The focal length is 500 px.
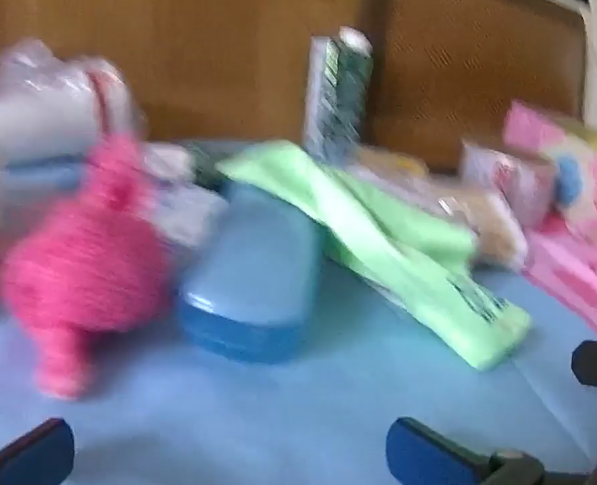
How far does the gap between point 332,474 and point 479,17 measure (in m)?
0.535

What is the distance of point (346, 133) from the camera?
0.482 m

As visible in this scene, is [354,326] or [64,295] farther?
[354,326]

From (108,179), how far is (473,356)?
0.168m

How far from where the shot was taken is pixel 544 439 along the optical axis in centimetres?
18.0

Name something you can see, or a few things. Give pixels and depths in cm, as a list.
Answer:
- blue case [252, 289]: 19.0 cm
- pink fuzzy soft toy [84, 275]: 15.1 cm
- green cloth [393, 242]: 23.4 cm
- tall green carton [339, 94]: 46.8 cm
- blue table cover [225, 436]: 16.2 cm

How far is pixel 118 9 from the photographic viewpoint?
0.431 m

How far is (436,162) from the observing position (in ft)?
1.889

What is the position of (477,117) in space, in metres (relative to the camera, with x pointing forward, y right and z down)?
(0.568, 0.217, -0.153)

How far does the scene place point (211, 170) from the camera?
30.2 cm

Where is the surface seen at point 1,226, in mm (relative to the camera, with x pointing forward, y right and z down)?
(275, -183, -15)

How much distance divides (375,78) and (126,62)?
0.847 ft

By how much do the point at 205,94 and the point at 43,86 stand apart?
0.587 ft

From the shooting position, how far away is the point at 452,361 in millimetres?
219

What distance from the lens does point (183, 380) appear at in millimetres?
184

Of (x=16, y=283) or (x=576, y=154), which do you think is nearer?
(x=16, y=283)

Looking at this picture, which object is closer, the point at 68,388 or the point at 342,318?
the point at 68,388

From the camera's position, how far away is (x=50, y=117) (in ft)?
1.138
